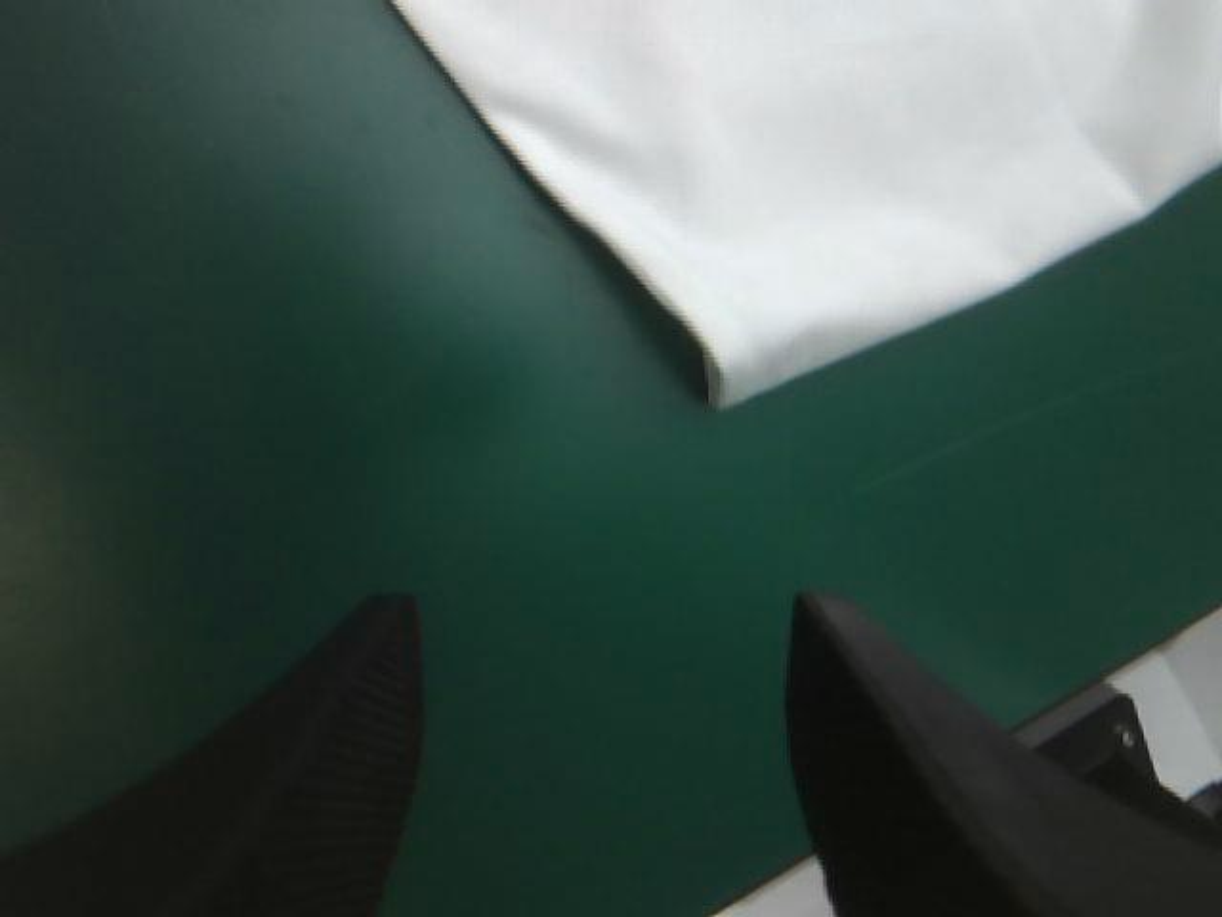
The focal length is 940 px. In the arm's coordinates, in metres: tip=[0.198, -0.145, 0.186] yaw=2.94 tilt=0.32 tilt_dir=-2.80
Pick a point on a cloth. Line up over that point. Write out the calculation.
Cloth: pixel (821, 176)
Going straight down, the gripper lands at: (480, 461)
Offset right in the image ≈ 0.087 m
Offset up in the image ≈ 0.065 m
Image right, in the arm's axes = (cos(yaw), sin(yaw)) = (cos(2.94), sin(2.94)) = (-0.980, 0.200)
Image up, in the arm's axes = (-sin(yaw), cos(yaw)) = (-0.200, -0.980)
Move = offset right × image right + offset up × image up = 0.087 × (-0.980, 0.200) + 0.065 × (-0.200, -0.980) = (-0.098, -0.046) m
Goal = tip + move = (0.198, -0.145) + (-0.098, -0.046) = (0.100, -0.191) m
Length of the move = √((-0.098)² + (-0.046)²) = 0.108 m
Lined up before moving (within 0.02 m)? 0.108 ≥ 0.02, so no
